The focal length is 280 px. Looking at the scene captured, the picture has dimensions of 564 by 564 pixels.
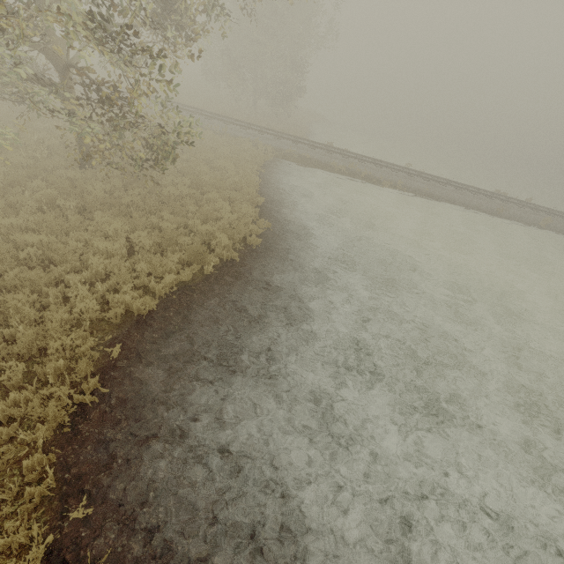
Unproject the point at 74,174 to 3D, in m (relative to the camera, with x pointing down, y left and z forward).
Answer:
(-3.97, 7.62, 10.36)

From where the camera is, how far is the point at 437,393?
7434 mm

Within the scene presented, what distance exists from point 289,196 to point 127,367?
1220cm

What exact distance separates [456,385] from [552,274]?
1509 centimetres

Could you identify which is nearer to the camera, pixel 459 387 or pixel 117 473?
pixel 117 473

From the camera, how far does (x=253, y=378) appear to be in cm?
637

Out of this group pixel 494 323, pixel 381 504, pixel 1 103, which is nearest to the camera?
pixel 381 504

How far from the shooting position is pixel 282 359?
22.9 feet

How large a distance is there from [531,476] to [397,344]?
12.9ft

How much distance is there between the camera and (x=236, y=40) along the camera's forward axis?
1134 inches

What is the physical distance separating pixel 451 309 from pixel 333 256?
4.93 m

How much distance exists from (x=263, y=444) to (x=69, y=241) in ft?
24.5

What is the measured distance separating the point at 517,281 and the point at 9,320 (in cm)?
1996

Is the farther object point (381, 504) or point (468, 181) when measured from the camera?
point (468, 181)

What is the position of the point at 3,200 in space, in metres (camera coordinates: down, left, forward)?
(-2.41, 8.23, 8.32)

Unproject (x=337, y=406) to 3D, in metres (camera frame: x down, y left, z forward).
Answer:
(2.82, -1.27, 6.38)

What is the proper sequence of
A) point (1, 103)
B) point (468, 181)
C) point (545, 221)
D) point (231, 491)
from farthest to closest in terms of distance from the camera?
point (468, 181) → point (545, 221) → point (1, 103) → point (231, 491)

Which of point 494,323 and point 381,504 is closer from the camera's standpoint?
point 381,504

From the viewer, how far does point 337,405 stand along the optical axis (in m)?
6.40

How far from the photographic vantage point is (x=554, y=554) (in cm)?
522

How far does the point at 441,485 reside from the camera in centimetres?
565

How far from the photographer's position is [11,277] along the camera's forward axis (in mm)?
6242
